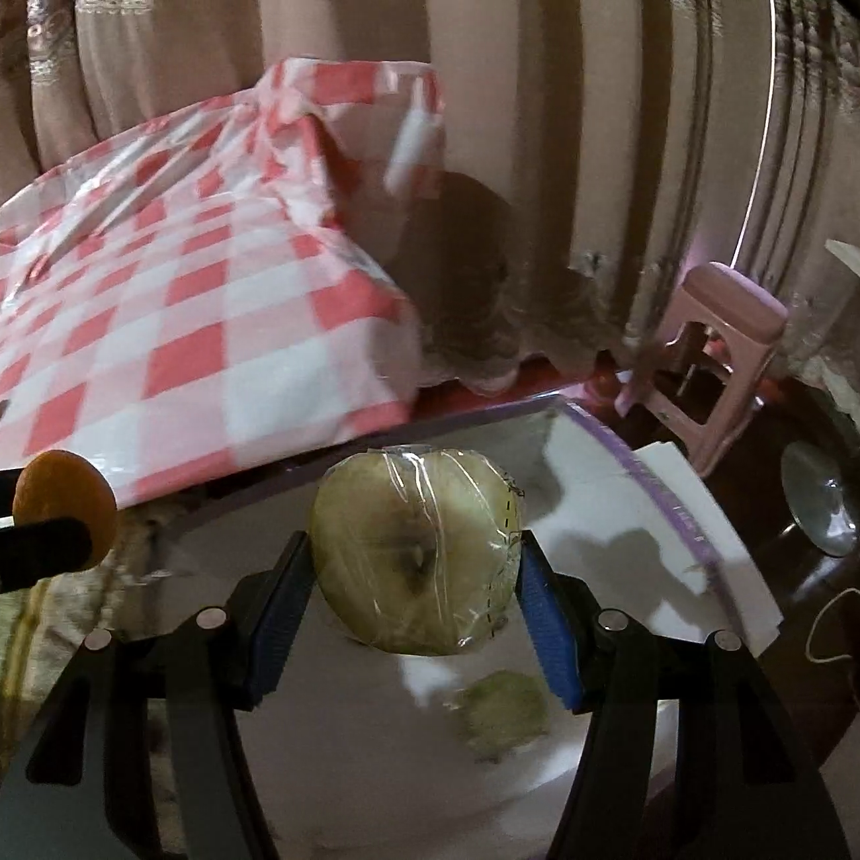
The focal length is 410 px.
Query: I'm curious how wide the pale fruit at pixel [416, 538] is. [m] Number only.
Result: 0.057
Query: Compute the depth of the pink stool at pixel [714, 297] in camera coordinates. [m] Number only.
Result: 0.678
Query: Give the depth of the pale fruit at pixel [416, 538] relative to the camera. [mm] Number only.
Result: 108
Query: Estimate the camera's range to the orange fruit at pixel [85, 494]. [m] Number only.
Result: 0.106
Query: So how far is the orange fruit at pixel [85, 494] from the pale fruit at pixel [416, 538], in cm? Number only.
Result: 11.5
